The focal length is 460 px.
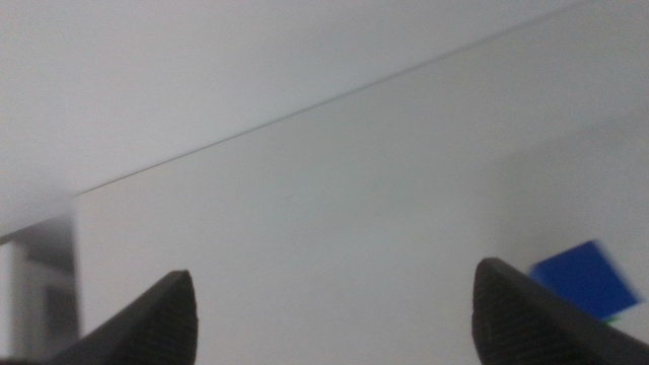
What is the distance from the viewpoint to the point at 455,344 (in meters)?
0.461

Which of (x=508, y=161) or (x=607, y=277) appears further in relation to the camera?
(x=508, y=161)

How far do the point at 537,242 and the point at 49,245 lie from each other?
26.77 inches

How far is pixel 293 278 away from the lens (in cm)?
53.6

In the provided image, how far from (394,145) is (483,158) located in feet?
0.349

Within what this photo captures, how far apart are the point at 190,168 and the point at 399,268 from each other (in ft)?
1.071

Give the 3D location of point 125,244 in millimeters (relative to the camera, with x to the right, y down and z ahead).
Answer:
(-275, 81, 621)

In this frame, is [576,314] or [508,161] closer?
[576,314]

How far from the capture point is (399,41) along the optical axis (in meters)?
0.554

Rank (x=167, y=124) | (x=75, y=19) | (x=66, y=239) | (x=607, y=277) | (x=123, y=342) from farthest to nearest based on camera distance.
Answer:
1. (x=66, y=239)
2. (x=167, y=124)
3. (x=75, y=19)
4. (x=607, y=277)
5. (x=123, y=342)

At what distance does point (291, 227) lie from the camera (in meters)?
0.565

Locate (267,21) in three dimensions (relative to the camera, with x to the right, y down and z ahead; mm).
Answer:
(-65, -170, 480)

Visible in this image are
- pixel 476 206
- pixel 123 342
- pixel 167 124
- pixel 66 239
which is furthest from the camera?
pixel 66 239

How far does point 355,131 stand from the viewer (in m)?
0.600

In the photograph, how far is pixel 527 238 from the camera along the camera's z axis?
486 millimetres

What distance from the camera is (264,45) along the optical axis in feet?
1.653

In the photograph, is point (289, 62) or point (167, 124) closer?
point (289, 62)

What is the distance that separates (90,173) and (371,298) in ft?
1.340

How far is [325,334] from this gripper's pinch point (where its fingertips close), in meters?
0.402

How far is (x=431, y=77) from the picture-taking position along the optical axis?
1.988ft

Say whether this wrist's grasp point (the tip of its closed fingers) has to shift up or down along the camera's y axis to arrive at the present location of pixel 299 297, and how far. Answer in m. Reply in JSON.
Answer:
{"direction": "down", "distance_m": 0.100}

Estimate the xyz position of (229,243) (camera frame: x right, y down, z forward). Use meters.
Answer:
(-0.126, 0.074, 0.578)

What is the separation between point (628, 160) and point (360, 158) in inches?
11.57

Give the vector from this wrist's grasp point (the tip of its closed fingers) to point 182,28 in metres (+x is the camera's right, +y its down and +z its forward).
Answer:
(-0.151, -0.184, 0.341)

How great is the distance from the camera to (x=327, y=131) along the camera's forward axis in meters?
0.612

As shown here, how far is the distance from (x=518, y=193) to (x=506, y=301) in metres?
0.444

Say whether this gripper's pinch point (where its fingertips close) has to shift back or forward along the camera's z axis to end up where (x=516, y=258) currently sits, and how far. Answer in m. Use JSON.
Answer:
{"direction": "forward", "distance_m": 0.362}
